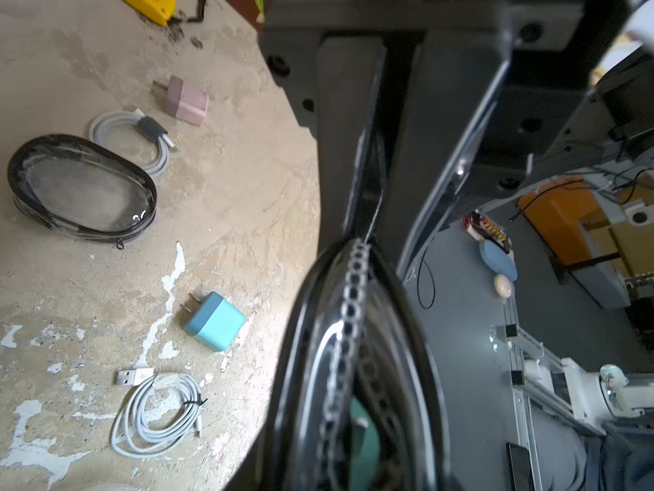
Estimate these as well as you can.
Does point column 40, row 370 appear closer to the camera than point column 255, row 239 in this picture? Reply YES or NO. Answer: YES.
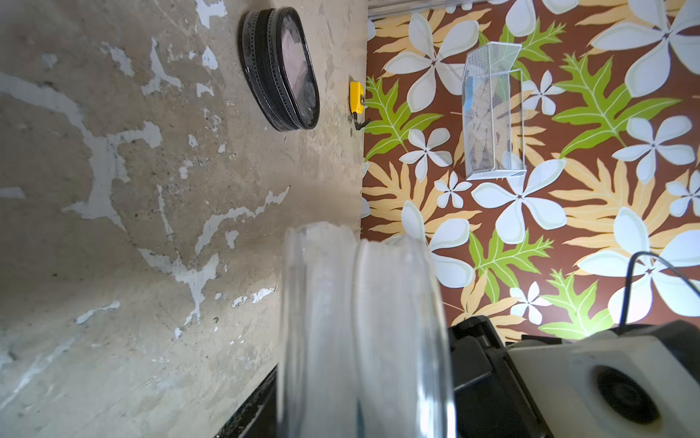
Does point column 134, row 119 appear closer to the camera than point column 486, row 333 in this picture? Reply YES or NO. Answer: YES.
